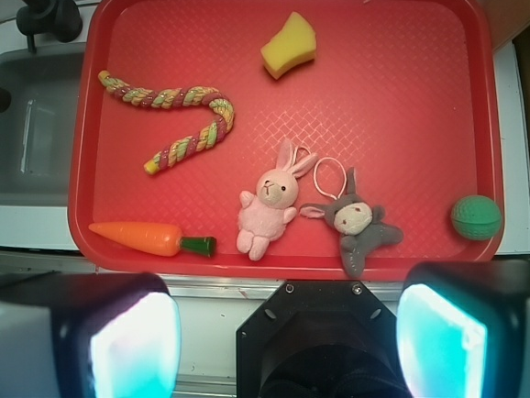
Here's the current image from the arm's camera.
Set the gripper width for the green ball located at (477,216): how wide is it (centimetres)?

4.1 centimetres

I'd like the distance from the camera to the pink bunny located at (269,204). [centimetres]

25.7 centimetres

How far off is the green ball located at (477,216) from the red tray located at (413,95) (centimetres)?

12.7 centimetres

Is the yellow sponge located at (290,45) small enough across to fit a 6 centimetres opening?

yes

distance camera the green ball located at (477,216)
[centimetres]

24.9 centimetres

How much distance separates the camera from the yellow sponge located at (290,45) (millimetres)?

275 millimetres

